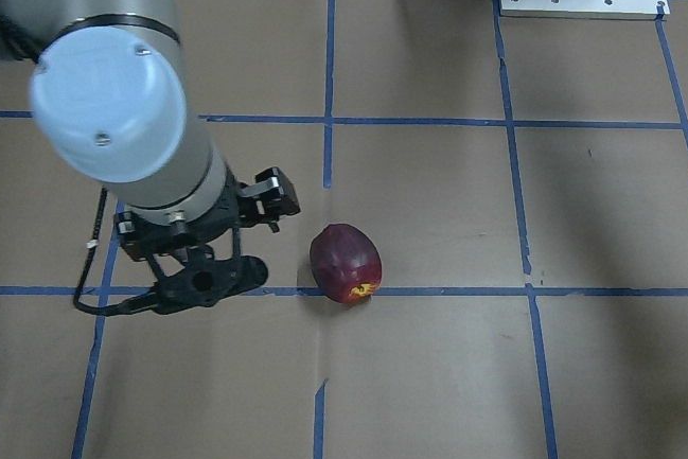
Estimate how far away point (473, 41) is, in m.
1.048
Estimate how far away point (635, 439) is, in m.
0.787
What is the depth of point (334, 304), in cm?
83.9
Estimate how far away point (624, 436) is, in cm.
79.0
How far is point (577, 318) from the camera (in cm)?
85.3
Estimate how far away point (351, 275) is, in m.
0.794
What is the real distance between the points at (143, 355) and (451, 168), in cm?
42.8
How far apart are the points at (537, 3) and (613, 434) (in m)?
0.604
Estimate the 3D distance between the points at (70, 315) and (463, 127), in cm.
52.8
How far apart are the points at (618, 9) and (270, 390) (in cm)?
72.8
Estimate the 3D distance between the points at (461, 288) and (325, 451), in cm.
23.6
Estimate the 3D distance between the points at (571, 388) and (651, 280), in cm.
16.9
